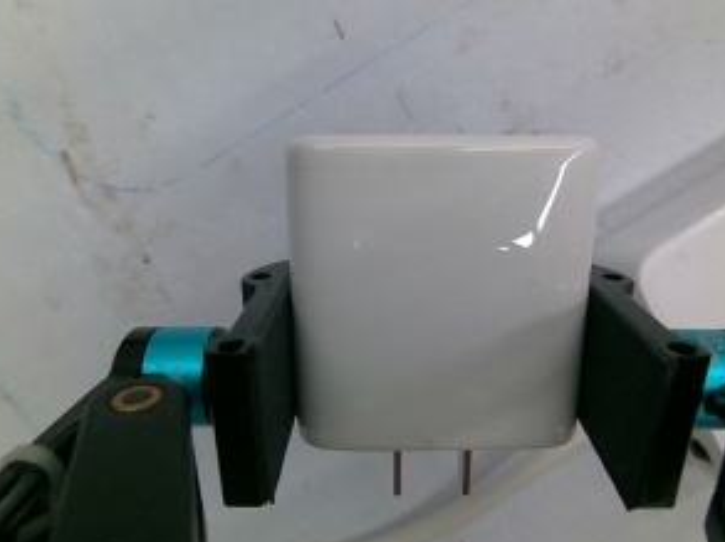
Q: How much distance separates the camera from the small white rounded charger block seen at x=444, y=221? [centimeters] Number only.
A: 9.0
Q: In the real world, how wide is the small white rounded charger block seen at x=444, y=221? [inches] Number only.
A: 2.0
